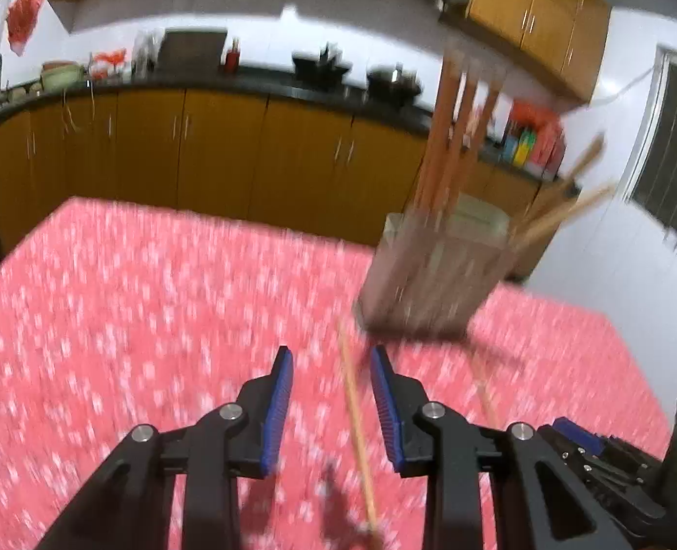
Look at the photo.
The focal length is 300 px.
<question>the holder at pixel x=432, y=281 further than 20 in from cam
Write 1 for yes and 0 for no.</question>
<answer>0</answer>
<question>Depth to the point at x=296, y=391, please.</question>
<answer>22.4 cm</answer>
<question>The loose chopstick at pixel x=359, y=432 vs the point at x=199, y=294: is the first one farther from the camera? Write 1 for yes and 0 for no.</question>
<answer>0</answer>
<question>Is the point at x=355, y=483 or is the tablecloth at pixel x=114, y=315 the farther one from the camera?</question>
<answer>the tablecloth at pixel x=114, y=315</answer>
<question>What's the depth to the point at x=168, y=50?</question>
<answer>114.9 cm</answer>
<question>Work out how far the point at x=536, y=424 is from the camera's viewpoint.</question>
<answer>24.6 cm</answer>
